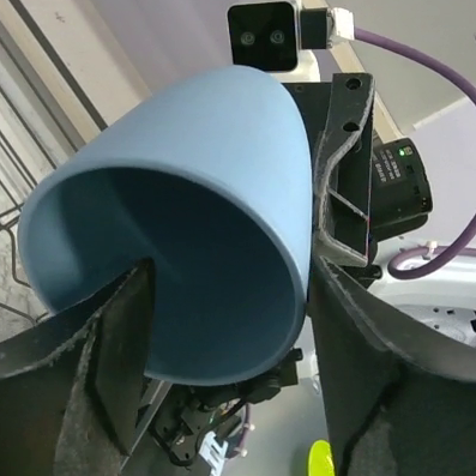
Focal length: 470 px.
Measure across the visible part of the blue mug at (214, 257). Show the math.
Actual span ≈ 7.4 cm
Endpoints: (109, 128), (289, 349)
Apparent span = sqrt((289 - 109)^2 + (349 - 128)^2) = 285 px
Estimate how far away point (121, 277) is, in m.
0.124
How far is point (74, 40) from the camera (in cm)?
59.7
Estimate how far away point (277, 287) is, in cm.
14.2
